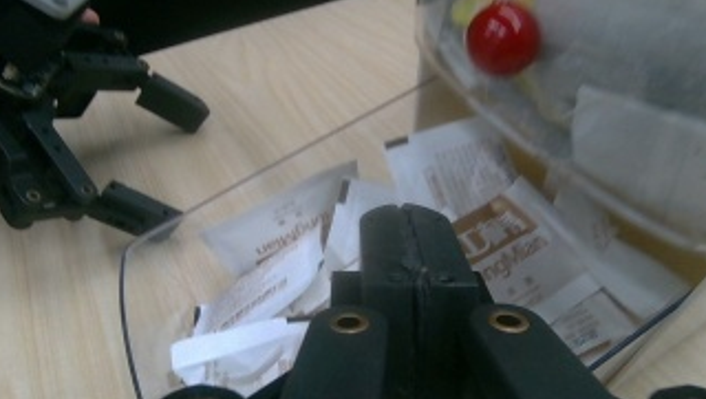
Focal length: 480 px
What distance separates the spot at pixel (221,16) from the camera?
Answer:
Its depth is about 48.9 cm.
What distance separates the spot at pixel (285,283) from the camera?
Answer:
Its depth is about 18.0 cm.
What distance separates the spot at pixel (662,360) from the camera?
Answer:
Its depth is about 20.1 cm.
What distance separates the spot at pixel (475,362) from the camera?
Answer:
Its depth is about 6.9 cm.
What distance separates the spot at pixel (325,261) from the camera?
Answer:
Its depth is about 18.3 cm.
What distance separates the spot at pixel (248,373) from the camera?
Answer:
Its depth is about 14.9 cm.
